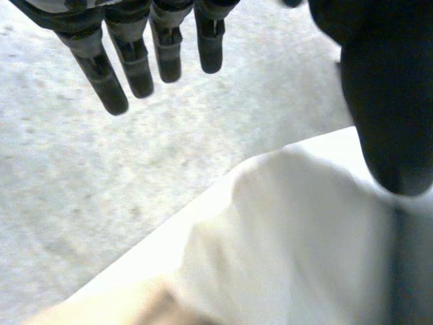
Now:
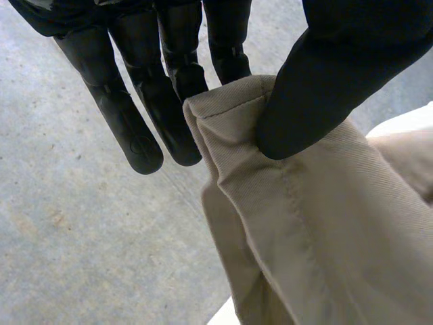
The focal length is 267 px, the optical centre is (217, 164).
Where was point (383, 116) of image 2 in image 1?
[256, 152]
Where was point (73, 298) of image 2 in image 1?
out of view
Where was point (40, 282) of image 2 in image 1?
out of view
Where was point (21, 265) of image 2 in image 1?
out of view
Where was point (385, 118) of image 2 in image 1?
[258, 154]
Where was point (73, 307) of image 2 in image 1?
out of view
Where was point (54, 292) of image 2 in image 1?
out of view
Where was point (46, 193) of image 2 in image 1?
out of view
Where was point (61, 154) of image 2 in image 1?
out of view
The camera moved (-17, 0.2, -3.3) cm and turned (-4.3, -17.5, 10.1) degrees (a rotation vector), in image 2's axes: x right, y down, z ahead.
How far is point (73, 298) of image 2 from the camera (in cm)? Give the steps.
In image 1: out of view, so can't triangulate
Depth by eye ~ 55.3 cm
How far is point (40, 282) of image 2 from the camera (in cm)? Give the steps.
In image 1: out of view, so can't triangulate
Depth by eye ~ 54.0 cm
